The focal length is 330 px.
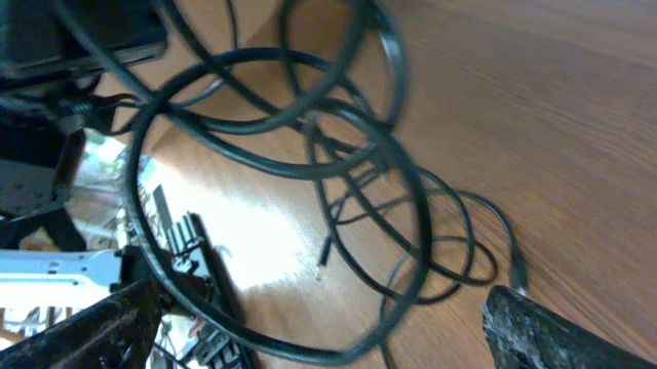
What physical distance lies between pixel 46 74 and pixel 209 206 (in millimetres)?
542

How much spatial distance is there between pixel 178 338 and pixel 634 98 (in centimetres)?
67.4

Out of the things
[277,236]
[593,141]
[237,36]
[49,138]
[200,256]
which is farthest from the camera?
[237,36]

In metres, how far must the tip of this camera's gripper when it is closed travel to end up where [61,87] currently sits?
0.18

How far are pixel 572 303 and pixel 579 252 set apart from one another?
0.05 metres

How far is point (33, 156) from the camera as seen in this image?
0.750ft

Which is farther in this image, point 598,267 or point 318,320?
point 318,320

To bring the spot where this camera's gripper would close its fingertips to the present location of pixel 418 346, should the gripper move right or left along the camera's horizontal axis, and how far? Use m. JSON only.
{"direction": "right", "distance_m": 0.102}

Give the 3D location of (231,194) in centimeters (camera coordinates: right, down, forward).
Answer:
(-18.5, 2.2, 65.4)

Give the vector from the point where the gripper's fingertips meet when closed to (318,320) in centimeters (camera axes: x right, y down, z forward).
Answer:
(-0.9, 14.7, 34.6)

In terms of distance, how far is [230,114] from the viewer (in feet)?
2.56

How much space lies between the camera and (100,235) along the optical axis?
7.566 ft

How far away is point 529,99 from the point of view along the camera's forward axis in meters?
0.42

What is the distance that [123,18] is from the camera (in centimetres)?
15.0

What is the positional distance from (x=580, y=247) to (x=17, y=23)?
436 millimetres

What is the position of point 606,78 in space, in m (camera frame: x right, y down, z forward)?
(0.322, -0.120, 0.378)

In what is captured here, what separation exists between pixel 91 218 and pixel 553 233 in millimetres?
2753

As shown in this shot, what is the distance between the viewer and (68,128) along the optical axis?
226mm

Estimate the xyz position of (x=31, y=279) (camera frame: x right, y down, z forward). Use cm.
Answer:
(-32.7, 10.7, 36.6)

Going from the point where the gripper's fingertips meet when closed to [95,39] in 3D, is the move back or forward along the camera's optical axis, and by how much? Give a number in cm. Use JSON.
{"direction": "forward", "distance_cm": 4.4}

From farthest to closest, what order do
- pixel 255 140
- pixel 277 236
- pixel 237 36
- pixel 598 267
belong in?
pixel 237 36, pixel 255 140, pixel 277 236, pixel 598 267

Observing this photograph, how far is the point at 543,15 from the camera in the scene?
0.46 m

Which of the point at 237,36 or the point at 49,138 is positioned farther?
the point at 237,36

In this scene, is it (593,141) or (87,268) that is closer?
(593,141)

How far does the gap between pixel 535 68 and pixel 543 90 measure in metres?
0.04

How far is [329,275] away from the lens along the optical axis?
1.514 feet

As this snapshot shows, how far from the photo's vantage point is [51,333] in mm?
63
